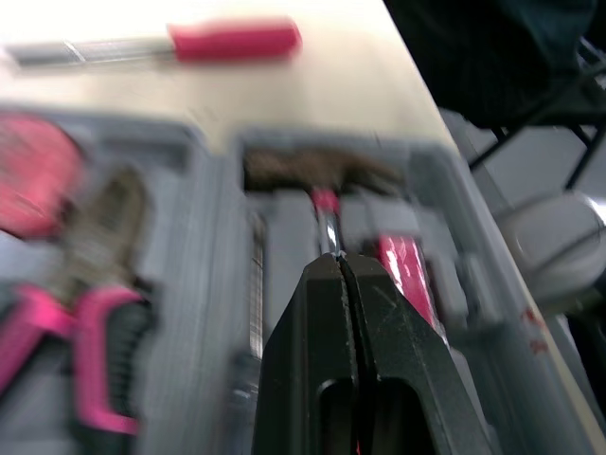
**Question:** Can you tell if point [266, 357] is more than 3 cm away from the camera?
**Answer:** yes

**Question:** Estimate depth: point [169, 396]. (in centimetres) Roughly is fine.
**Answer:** 11

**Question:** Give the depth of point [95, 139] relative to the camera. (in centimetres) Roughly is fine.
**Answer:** 17

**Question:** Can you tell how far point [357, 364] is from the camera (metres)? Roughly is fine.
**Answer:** 0.06

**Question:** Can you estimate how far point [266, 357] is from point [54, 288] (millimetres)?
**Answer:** 97

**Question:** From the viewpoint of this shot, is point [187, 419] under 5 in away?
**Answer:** yes

